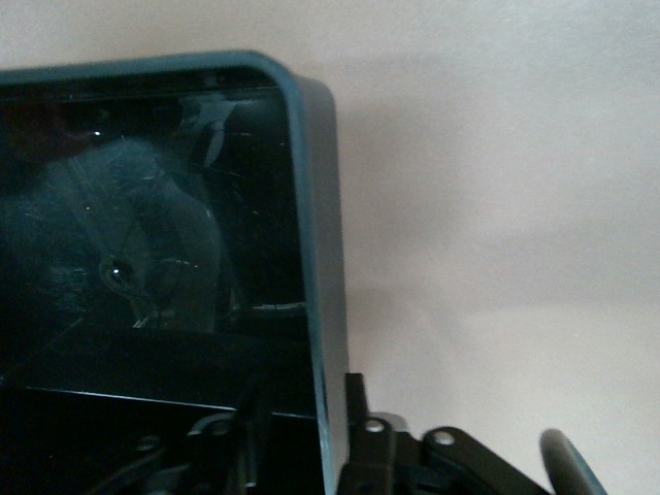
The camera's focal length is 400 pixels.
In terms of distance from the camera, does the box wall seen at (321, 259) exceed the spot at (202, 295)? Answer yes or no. no
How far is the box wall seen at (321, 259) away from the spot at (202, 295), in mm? 138 mm
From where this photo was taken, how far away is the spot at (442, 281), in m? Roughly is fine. 0.22 m
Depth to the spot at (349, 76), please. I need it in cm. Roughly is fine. 19 cm
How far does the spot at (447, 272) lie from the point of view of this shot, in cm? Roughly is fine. 22 cm
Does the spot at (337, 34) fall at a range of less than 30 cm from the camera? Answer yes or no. yes
